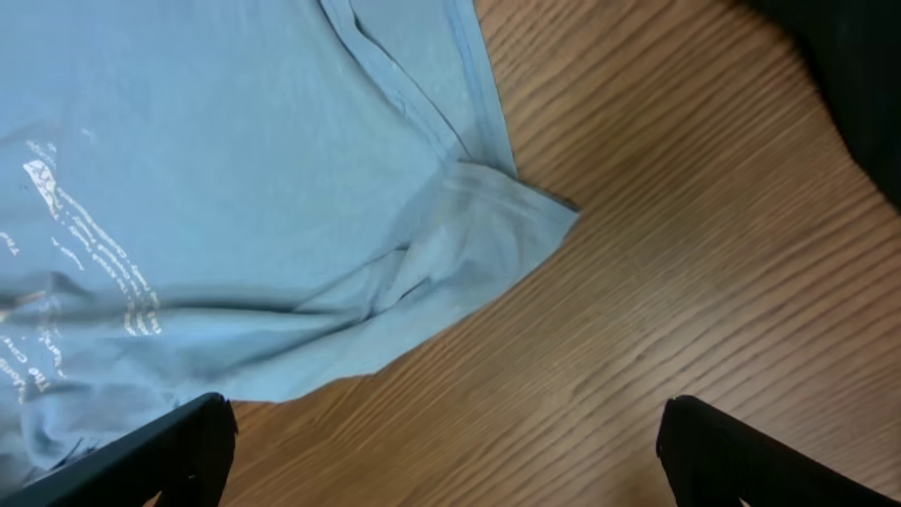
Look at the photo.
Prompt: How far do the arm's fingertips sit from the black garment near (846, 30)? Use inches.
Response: roughly 9.6in

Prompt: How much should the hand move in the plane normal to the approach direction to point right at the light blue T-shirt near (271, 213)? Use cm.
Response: 11.5cm left, 2.9cm down

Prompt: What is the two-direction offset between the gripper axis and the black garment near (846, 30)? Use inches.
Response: 6.9in right, 3.0in up

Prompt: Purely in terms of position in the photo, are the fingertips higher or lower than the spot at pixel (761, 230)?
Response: lower

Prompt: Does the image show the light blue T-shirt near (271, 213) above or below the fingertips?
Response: above

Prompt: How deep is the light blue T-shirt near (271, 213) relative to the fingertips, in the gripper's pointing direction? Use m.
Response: roughly 0.206m

